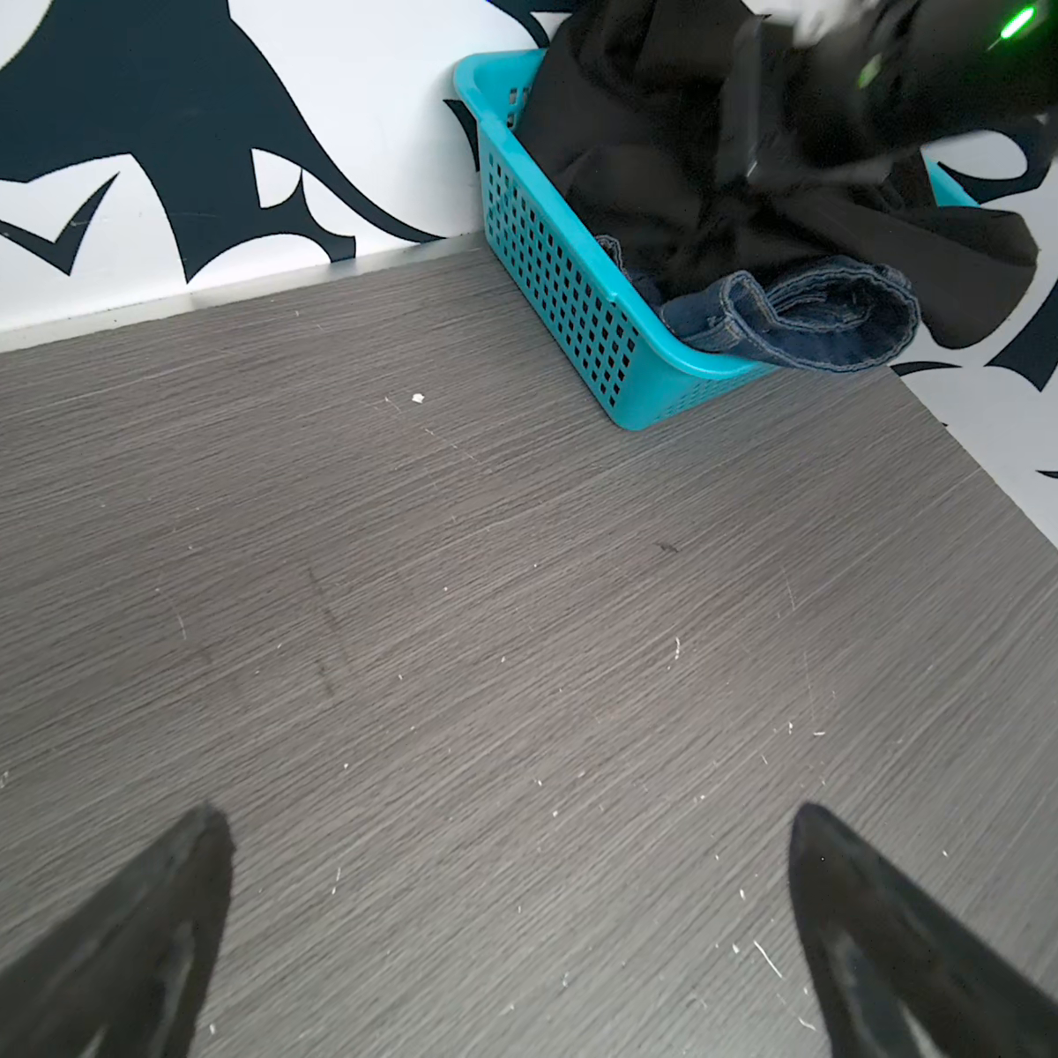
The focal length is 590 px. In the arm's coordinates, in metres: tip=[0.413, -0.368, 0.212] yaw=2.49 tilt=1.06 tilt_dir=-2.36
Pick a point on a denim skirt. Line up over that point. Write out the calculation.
Denim skirt: at (815, 316)
Spot straight below the gripper: (392, 893)
Offset right in the picture ≈ 0.181 m
Offset up in the picture ≈ 0.231 m
Picture right, in the arm's axes = (cos(yaw), sin(yaw)) = (cos(2.49), sin(2.49)) = (-0.795, 0.606)
Picture up, in the arm's axes = (-sin(yaw), cos(yaw)) = (-0.606, -0.795)
Move = offset right * picture right + offset up * picture up = 0.181 * (-0.795, 0.606) + 0.231 * (-0.606, -0.795) = (-0.284, -0.074) m
Target = tip + move = (0.413, -0.368) + (-0.284, -0.074) = (0.129, -0.442) m
Length of the move = sqrt((-0.284)^2 + (-0.074)^2) = 0.293 m
Lined up before the move (within 0.02 m)? 0.293 >= 0.02, so no
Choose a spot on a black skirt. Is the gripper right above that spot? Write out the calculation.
Black skirt: at (657, 136)
Spot straight below the gripper: (392, 893)
Offset right in the picture ≈ 0.120 m
Offset up in the picture ≈ 0.377 m
Picture right, in the arm's axes = (cos(yaw), sin(yaw)) = (cos(2.49), sin(2.49)) = (-0.795, 0.606)
Picture up, in the arm's axes = (-sin(yaw), cos(yaw)) = (-0.606, -0.795)
Move = offset right * picture right + offset up * picture up = 0.120 * (-0.795, 0.606) + 0.377 * (-0.606, -0.795) = (-0.324, -0.227) m
Target = tip + move = (0.413, -0.368) + (-0.324, -0.227) = (0.089, -0.595) m
Length of the move = sqrt((-0.324)^2 + (-0.227)^2) = 0.396 m
Lined up (within 0.02 m)? 0.396 >= 0.02, so no
